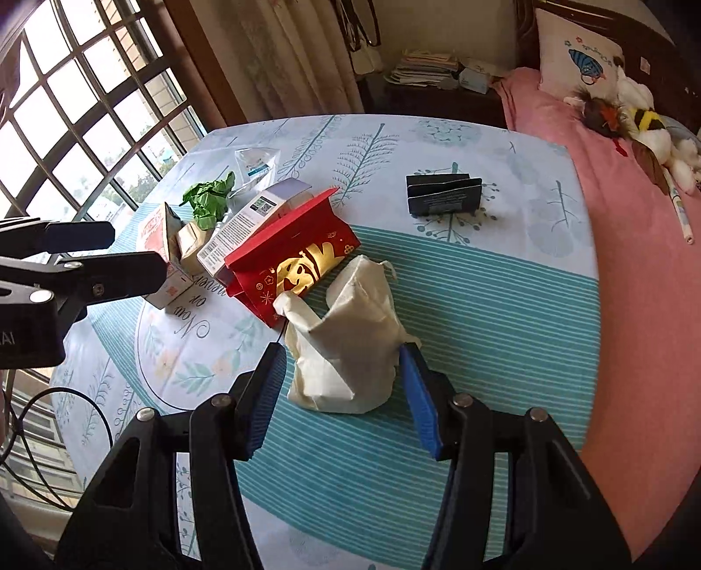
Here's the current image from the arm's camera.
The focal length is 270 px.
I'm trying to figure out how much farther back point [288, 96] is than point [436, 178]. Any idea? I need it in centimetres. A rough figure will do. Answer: Around 50 centimeters
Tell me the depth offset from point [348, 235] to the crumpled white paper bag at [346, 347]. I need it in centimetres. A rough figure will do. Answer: Around -8 centimeters
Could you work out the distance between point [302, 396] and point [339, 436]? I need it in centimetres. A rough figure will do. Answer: Around 3 centimeters
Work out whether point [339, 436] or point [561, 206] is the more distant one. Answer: Point [561, 206]
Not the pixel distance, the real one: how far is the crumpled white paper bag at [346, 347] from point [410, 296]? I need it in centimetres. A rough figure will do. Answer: Around 8 centimeters
